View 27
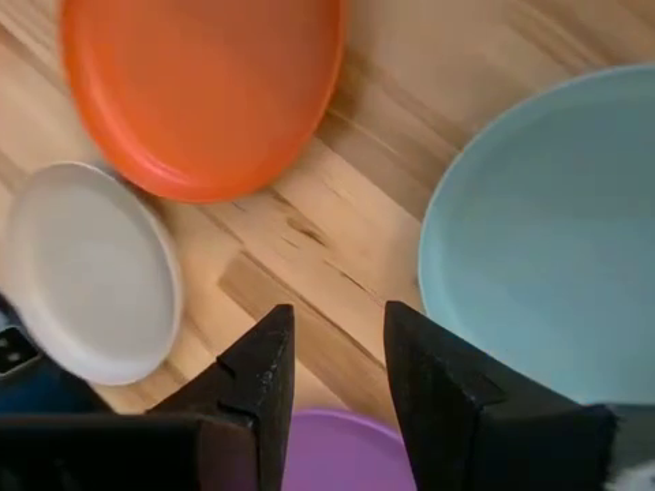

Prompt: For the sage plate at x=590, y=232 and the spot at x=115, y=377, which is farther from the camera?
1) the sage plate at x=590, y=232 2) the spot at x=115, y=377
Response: 2

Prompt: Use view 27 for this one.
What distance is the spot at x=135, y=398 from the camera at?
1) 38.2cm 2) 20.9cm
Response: 1

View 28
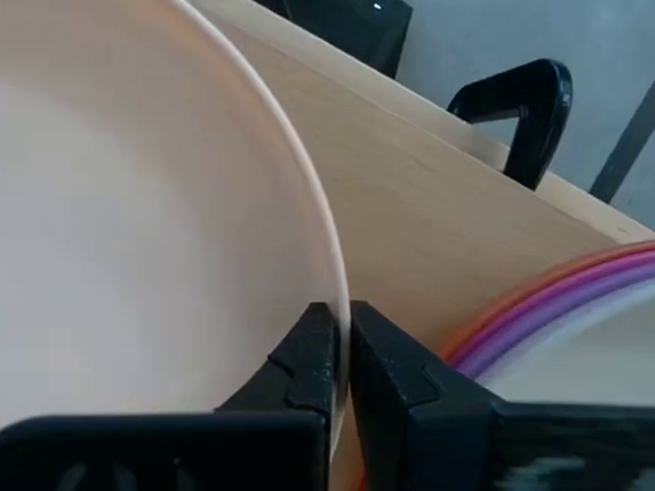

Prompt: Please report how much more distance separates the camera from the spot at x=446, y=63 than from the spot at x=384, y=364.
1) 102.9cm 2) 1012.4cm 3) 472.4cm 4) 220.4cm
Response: 1

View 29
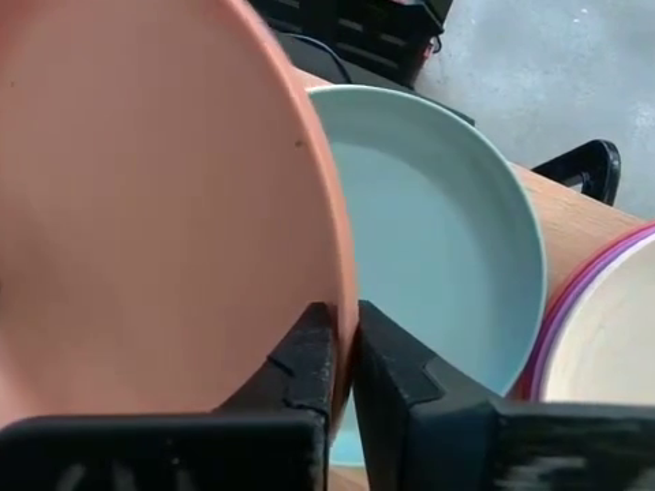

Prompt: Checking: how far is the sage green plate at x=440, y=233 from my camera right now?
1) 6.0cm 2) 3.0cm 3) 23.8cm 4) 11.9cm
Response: 3

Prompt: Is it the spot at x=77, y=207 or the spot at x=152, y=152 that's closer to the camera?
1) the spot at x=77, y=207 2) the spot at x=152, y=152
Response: 2

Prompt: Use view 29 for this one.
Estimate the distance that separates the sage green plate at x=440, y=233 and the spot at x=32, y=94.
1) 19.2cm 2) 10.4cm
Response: 1

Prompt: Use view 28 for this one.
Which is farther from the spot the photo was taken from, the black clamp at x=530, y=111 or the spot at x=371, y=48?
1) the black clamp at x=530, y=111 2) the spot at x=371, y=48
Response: 2

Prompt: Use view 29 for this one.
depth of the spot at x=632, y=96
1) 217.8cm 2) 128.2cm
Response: 2

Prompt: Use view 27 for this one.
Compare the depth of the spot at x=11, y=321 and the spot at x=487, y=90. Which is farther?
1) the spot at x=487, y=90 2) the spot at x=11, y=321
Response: 2

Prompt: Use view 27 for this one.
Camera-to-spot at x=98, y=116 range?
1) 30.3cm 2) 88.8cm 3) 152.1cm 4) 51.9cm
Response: 1

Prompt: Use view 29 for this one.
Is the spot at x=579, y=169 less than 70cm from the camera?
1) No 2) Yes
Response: 2

